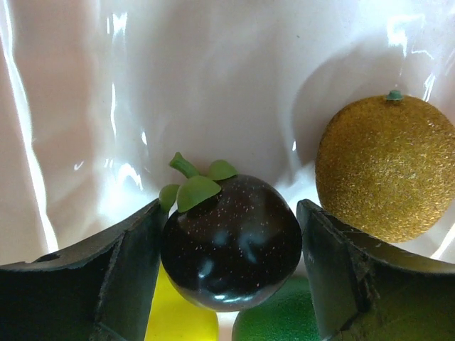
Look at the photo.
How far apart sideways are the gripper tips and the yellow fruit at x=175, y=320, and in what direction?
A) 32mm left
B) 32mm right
A

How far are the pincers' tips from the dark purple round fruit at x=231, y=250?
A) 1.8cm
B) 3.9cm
B

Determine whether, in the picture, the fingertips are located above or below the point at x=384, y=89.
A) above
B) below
B

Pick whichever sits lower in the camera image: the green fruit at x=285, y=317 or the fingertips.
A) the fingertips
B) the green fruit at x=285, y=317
B

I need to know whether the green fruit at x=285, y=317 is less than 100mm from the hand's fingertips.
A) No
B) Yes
B

